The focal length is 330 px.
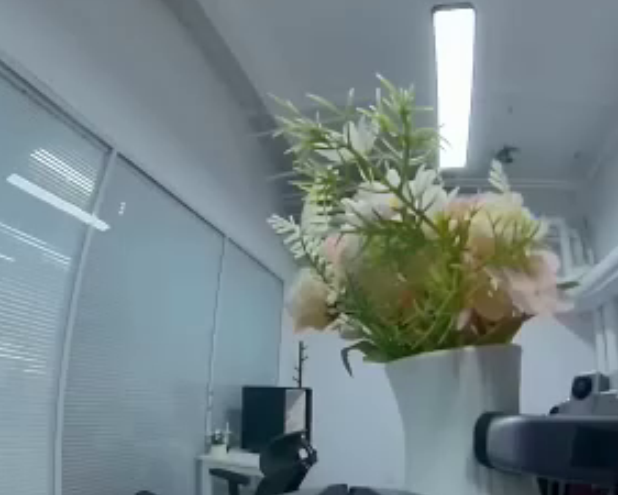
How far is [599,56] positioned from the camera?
1.818 metres

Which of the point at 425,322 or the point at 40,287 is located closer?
the point at 425,322

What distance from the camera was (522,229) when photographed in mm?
131

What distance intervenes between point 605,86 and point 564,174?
1.110 meters

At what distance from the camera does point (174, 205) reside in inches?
85.89

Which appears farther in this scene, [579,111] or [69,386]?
[579,111]

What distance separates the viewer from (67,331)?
132.7 cm

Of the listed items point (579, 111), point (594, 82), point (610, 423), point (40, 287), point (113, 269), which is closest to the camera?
point (610, 423)

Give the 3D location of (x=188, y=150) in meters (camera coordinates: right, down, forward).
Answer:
(-0.848, -0.697, 2.348)

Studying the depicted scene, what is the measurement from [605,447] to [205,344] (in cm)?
239.2

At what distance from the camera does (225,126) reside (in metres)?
2.817

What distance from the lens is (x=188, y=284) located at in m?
2.187

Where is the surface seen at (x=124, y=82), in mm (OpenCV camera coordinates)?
(-1081, -1002, 1843)

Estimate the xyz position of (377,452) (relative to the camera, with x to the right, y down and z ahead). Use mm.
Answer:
(628, 1930, 2701)

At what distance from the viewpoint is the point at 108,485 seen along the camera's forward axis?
1.276 m

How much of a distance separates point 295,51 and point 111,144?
1.493 m

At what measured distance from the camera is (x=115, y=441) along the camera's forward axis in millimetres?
1404

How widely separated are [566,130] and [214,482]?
405.6 cm

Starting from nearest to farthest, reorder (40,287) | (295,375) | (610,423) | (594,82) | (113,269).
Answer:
(610,423) → (40,287) → (113,269) → (594,82) → (295,375)

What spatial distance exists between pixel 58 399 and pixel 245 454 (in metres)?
1.272

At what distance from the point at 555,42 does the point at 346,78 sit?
1.558m

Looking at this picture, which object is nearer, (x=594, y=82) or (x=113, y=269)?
(x=113, y=269)

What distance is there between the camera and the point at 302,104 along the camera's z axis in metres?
2.865
